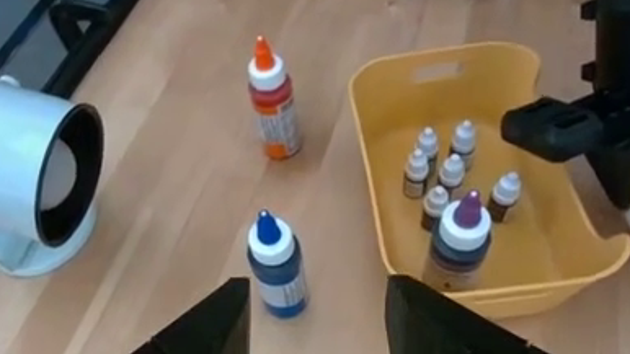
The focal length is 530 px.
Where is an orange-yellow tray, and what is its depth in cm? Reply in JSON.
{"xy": [436, 87], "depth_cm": 41.7}
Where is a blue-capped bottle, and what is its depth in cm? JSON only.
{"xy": [276, 258], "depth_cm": 32.3}
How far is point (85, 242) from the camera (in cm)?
45.8
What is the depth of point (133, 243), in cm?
45.1
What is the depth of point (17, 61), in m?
2.067
